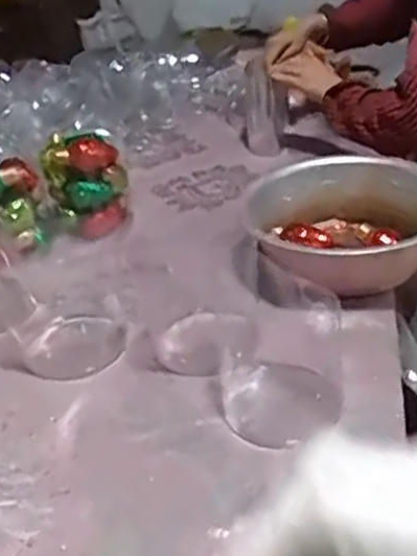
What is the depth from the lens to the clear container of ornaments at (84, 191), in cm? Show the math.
Edges: (86, 131), (86, 239)
Real span across the line of sight: about 16.8 cm
Span in the image = 239 - 131 = 108 px
Focal length: about 690 px
Distance from the camera = focal length * real span / span in the image = 690 * 16.8 / 108 = 107.3 cm
